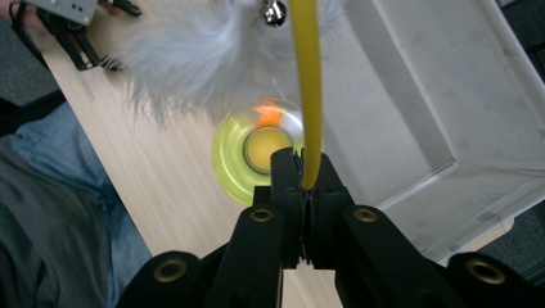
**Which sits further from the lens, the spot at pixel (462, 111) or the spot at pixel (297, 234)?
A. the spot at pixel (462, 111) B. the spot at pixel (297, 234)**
A

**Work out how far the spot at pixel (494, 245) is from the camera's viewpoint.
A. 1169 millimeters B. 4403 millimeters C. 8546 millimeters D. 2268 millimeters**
A

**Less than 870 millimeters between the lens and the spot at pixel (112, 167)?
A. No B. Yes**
B

